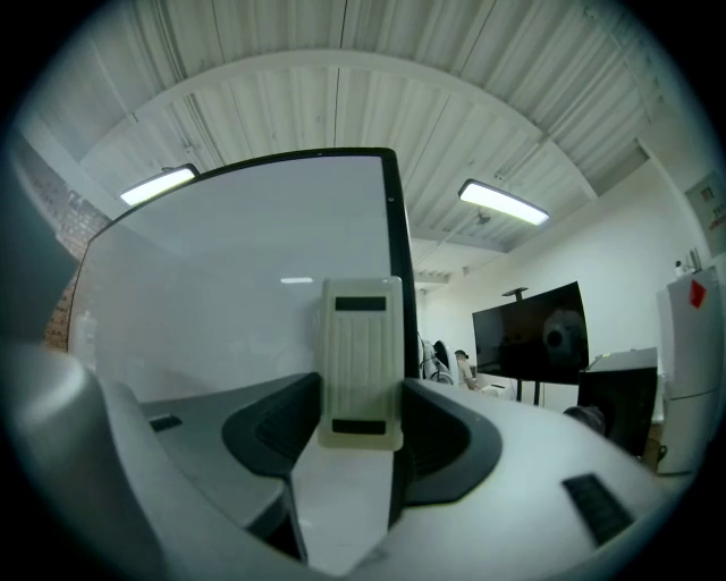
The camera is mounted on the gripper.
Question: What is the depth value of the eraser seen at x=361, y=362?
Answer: 0.098 meters

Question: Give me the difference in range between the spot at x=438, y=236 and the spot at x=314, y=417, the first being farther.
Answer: 2.304 meters

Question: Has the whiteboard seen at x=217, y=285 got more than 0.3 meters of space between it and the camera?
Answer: No

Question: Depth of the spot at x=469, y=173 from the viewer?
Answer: 1.388 meters

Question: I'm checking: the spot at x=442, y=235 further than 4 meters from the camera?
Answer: No

